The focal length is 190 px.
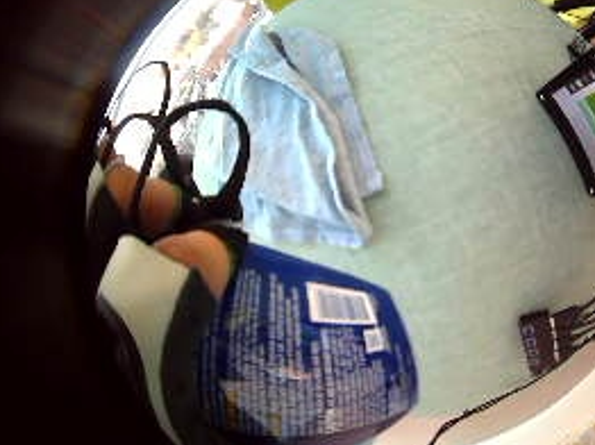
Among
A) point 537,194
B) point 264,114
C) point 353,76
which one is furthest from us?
point 264,114

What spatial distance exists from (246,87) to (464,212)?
0.318 meters

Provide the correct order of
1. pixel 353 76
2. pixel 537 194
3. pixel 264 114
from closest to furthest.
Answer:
pixel 537 194
pixel 353 76
pixel 264 114

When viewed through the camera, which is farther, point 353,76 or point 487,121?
point 353,76

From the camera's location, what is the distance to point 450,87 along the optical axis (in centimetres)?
9.5

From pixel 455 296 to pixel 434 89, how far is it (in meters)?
0.210

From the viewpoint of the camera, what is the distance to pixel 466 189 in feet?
0.350

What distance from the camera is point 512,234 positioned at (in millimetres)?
82

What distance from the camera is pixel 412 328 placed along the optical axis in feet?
0.537

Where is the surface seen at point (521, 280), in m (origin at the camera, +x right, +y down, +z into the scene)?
(0.201, 0.067, 0.077)

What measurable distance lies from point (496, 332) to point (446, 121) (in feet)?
0.803

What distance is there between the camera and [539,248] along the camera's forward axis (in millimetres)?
61

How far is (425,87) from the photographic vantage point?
0.111 metres

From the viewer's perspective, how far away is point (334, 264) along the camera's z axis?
0.208m

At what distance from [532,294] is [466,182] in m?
0.151

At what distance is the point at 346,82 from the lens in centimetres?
15.7

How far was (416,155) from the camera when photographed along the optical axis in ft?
0.429

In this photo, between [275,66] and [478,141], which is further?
[275,66]

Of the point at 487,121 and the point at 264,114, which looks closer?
the point at 487,121

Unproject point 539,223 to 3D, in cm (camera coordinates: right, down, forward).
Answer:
(20.2, 0.6, 5.9)

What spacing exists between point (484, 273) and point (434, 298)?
5.8 centimetres

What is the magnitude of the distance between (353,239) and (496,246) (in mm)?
141

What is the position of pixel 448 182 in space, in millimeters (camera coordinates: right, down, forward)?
(124, -34, 117)
